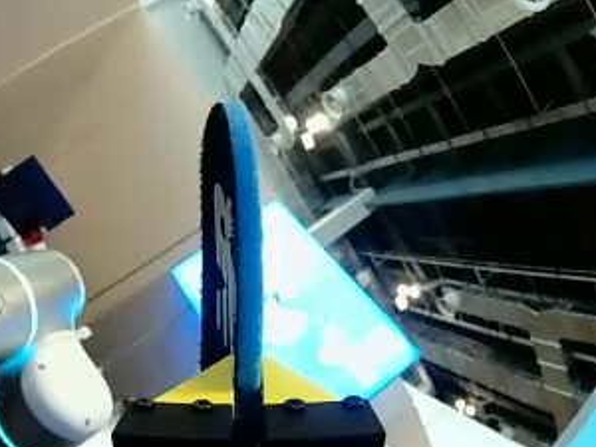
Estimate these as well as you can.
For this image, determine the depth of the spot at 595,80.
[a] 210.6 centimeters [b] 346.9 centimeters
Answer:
b
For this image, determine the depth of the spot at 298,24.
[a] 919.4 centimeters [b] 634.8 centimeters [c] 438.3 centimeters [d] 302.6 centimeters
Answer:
b
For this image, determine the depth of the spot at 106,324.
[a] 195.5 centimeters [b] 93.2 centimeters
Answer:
a
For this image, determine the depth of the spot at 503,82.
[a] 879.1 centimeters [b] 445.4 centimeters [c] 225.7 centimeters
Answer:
b
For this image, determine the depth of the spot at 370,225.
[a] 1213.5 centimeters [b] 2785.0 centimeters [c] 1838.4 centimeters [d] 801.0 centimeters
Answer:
d
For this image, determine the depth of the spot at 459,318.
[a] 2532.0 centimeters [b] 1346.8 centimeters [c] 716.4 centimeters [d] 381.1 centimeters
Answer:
c
